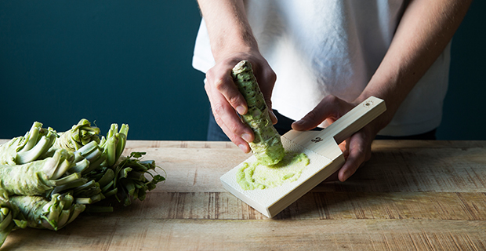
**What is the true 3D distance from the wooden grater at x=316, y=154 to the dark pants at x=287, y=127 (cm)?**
23.8 centimetres

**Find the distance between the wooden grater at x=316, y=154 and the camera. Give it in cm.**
79.0 centimetres

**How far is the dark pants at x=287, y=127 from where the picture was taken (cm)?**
102.5 centimetres

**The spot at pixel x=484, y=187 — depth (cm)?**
80.2 centimetres

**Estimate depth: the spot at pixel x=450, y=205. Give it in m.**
0.764 metres

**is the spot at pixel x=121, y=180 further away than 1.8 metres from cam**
No

